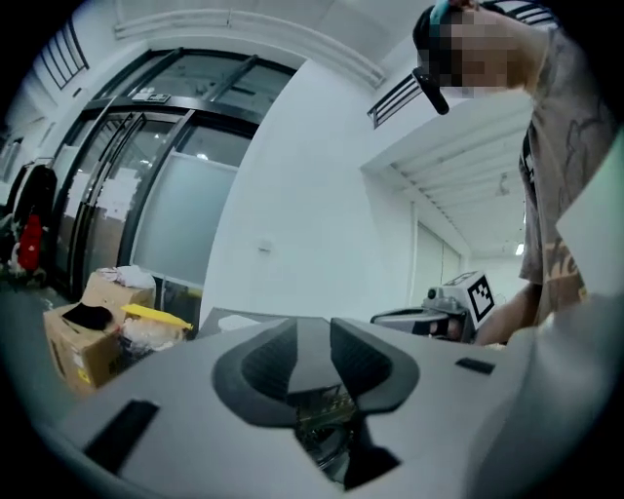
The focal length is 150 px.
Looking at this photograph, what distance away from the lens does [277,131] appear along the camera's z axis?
45.89 inches

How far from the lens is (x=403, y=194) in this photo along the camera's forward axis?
193.1 cm

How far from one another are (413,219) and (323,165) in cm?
164.1

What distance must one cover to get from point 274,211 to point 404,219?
5.826 feet

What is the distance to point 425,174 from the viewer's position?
1654mm

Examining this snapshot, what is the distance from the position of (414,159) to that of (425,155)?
148mm

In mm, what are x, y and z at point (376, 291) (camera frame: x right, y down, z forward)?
(706, 481, 1517)

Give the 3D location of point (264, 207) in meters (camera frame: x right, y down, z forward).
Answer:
(-0.377, -0.325, 1.094)

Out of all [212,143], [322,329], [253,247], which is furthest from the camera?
[212,143]

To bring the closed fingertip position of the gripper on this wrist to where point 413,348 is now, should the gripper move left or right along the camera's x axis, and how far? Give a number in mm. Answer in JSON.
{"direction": "right", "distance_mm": 35}

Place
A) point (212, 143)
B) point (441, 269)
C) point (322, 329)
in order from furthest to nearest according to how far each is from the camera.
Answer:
point (441, 269), point (212, 143), point (322, 329)

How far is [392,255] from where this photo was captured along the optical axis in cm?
168.3

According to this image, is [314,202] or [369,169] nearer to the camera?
[314,202]

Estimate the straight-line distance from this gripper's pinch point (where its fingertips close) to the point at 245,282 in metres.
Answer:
1.03

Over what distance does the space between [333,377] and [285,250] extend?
0.93m

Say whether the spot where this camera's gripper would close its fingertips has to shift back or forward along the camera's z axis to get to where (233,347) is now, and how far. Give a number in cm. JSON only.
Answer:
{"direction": "back", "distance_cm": 5.9}

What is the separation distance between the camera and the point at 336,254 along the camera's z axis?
52.16 inches

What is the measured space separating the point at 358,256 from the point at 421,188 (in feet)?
5.80

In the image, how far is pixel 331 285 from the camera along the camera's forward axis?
50.21 inches

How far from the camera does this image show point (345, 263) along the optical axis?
136.0 cm

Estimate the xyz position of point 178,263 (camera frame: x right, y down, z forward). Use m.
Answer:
(-1.216, 0.137, 1.057)

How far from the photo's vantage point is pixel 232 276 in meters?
0.96

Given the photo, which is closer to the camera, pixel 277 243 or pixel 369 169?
pixel 277 243

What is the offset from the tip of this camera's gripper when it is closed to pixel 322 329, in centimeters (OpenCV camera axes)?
(3.5, 32.5, 52.0)

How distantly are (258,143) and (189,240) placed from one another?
106.9 centimetres

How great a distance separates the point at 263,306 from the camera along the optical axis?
3.377ft
